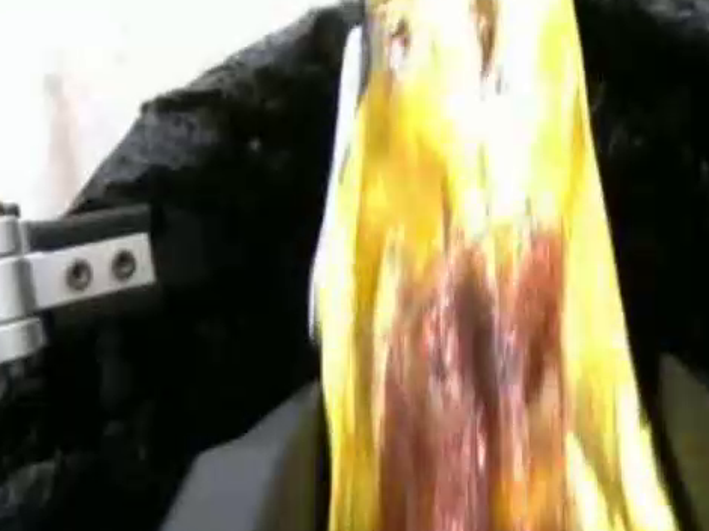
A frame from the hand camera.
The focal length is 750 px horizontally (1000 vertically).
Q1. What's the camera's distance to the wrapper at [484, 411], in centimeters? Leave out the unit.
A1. 12.6

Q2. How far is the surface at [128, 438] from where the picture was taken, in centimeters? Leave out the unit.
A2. 21.3

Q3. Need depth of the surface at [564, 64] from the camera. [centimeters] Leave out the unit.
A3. 15.8

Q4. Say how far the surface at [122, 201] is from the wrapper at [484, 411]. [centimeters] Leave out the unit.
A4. 12.1

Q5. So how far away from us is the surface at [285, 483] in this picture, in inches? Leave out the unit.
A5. 4.2

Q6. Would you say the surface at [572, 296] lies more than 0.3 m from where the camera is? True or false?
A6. false

